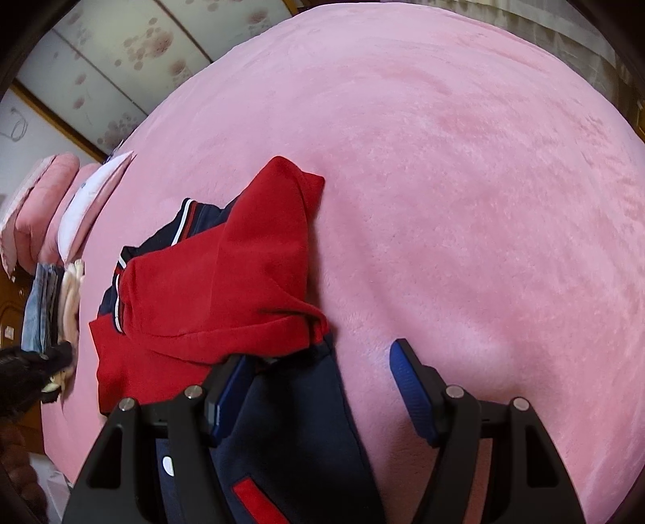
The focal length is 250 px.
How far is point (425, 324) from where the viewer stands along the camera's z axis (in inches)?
4.15

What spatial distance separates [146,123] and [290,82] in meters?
1.071

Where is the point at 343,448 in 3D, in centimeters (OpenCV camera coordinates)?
(1.0, 8.1, 9.6)

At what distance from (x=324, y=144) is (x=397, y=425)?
187mm

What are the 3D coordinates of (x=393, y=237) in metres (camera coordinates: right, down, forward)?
(0.037, -0.021, 0.124)

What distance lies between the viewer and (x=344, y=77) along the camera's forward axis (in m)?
0.200

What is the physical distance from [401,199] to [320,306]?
7.4cm

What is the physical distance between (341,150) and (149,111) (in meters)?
2.241

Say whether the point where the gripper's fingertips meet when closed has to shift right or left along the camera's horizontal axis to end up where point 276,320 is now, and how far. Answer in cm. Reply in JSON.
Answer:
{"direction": "left", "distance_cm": 2.2}

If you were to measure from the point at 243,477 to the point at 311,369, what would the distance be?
0.265 ft

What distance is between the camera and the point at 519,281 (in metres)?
0.090

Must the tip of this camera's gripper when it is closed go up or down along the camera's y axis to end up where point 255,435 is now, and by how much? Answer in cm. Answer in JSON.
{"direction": "down", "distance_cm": 4.9}

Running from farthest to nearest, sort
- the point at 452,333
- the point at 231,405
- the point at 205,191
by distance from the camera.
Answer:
the point at 205,191, the point at 452,333, the point at 231,405

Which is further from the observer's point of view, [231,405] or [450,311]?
[450,311]

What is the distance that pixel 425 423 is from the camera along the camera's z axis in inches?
2.66

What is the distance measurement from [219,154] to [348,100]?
0.155 m

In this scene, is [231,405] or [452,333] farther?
[452,333]

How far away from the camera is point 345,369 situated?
4.45 inches

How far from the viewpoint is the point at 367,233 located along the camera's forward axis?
131 mm

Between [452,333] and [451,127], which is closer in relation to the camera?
[452,333]

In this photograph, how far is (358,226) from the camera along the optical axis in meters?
0.135

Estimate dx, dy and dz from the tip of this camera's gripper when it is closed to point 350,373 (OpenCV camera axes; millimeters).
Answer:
(12, 10, -18)

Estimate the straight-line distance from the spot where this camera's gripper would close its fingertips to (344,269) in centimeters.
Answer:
4.2

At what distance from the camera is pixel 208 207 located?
0.202 metres

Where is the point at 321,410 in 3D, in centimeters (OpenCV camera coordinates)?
(-0.1, 6.5, 10.7)

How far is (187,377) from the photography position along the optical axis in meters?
0.133

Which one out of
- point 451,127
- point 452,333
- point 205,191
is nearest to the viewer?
point 452,333
